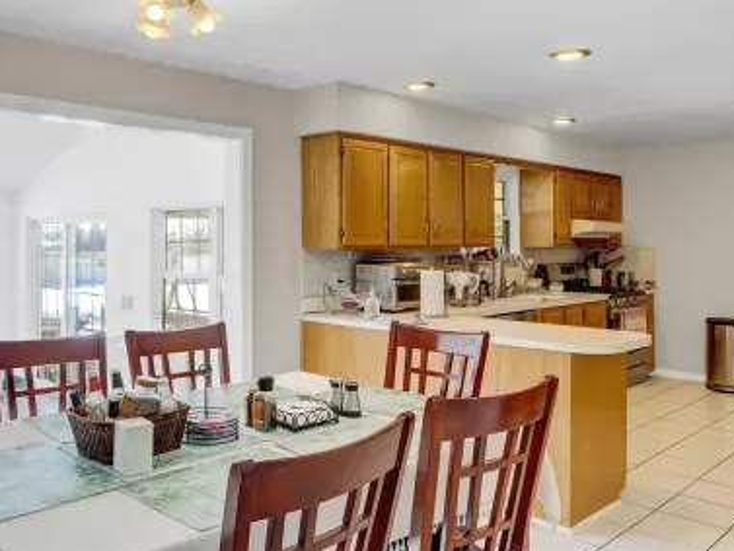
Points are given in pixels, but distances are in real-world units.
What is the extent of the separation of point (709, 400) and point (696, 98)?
263 cm

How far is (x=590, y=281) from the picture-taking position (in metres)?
7.22

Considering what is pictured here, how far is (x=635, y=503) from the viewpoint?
3.86m

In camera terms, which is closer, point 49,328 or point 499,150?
point 499,150

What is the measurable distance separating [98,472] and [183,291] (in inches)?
158

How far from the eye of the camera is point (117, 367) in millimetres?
6031

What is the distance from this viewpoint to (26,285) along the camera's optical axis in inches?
284

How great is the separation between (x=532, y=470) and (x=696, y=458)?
3.13 meters

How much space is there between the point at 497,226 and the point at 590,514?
11.1 ft

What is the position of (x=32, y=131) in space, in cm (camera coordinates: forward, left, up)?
(609, 297, 128)

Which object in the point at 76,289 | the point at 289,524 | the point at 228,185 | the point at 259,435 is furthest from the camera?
the point at 76,289

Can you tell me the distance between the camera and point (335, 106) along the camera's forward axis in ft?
14.3

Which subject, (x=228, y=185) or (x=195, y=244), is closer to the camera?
(x=228, y=185)

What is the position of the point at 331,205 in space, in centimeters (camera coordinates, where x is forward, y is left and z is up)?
(445, 23, 43)

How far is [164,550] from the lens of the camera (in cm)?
143

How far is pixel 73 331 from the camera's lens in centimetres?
693

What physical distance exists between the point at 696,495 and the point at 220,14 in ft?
11.1

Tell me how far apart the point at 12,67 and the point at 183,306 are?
114 inches

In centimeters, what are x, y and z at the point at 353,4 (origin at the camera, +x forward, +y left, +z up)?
(295, 6, 112)

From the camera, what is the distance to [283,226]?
451 centimetres

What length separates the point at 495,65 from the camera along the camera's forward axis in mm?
4021

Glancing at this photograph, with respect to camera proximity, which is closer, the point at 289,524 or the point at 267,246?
the point at 289,524

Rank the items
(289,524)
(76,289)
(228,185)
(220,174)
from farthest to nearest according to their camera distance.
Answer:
(76,289) > (220,174) > (228,185) > (289,524)
